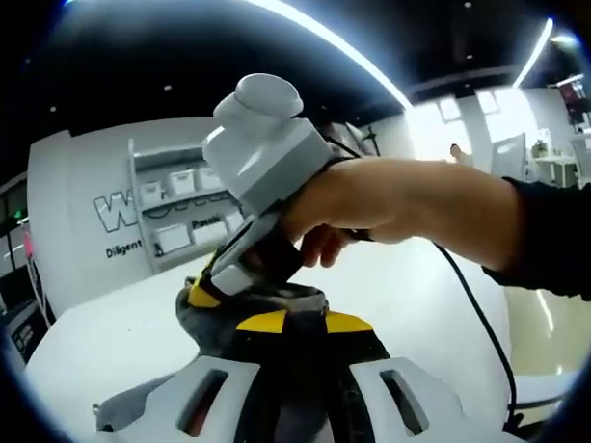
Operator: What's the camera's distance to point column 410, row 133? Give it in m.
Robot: Maybe 4.591m.
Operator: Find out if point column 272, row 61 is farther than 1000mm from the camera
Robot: Yes
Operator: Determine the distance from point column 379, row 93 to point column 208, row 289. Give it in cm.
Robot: Looks like 546.8cm.
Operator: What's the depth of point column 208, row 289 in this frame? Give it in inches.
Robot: Its depth is about 5.9in.
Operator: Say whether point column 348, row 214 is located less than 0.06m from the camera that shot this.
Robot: No
